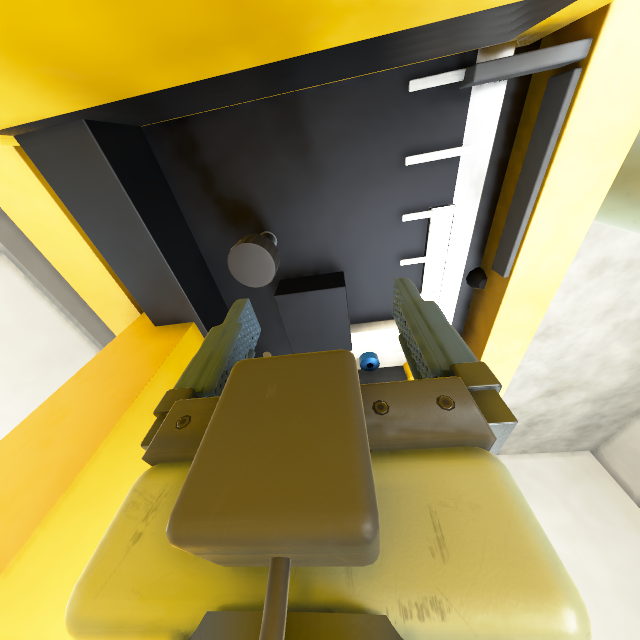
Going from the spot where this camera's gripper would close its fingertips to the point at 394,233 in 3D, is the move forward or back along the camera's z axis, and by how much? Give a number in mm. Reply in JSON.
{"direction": "forward", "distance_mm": 153}

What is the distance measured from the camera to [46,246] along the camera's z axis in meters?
0.295

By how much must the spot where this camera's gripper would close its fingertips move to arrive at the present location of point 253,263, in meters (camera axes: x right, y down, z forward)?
(-0.073, -0.051, 0.089)

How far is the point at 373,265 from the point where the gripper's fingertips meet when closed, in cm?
20.9

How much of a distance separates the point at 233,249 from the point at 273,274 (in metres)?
0.047

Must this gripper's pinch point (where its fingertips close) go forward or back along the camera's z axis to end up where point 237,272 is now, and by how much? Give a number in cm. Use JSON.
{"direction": "forward", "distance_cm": 9.6}

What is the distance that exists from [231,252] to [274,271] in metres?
0.048

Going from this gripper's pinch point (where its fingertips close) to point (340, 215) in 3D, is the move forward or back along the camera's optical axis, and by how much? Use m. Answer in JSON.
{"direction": "forward", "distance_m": 0.141}

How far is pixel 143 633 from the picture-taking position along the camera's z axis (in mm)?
41

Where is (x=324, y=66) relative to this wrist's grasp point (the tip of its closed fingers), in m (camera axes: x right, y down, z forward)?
(0.002, -0.188, 0.021)

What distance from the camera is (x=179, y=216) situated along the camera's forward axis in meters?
0.293

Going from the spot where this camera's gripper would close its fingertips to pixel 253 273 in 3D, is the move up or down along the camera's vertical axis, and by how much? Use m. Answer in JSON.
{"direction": "up", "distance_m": 0.042}

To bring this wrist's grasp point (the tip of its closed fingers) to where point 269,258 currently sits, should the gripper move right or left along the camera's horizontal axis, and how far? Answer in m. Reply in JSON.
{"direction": "left", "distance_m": 0.055}

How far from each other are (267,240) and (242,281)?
54 millimetres

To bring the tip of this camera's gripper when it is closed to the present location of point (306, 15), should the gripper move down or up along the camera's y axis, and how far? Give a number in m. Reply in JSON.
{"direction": "up", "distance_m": 0.134}

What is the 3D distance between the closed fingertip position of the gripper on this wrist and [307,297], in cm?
16.0

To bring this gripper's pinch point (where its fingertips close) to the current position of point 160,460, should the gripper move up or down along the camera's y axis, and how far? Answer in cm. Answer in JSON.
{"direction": "down", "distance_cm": 4.9}

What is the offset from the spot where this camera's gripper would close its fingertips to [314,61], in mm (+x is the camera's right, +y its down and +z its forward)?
(-5, -176, 7)

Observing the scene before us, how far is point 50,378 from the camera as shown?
4.202 ft

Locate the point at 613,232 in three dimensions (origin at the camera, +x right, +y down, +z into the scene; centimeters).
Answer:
(147.5, -44.0, 115.3)
